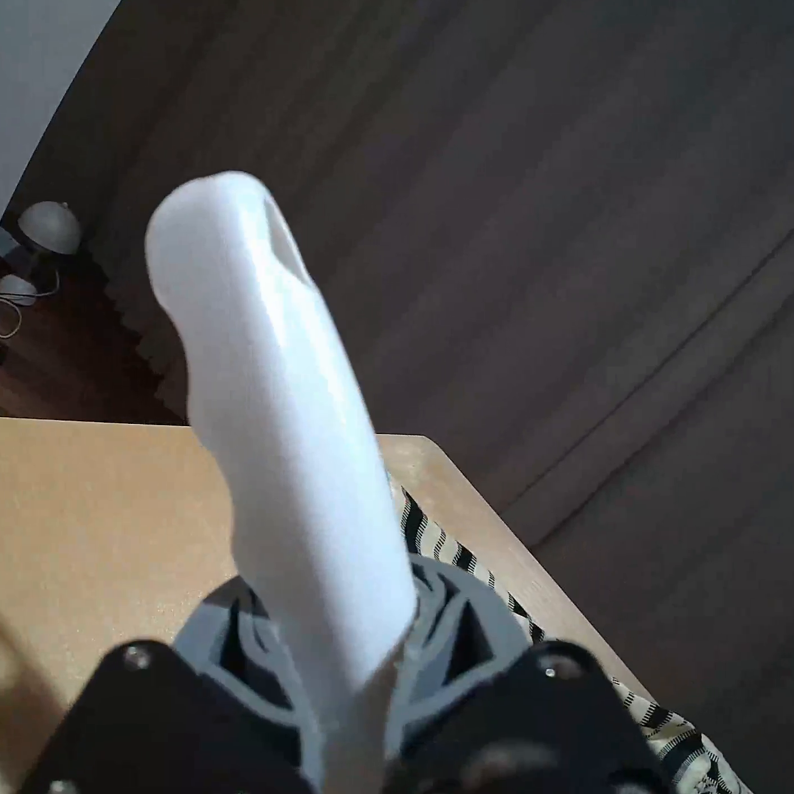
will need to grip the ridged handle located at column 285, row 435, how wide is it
approx. 2.8 cm

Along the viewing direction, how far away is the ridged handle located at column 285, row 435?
approx. 9.0 cm

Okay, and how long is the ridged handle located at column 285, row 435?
approx. 9.1 cm

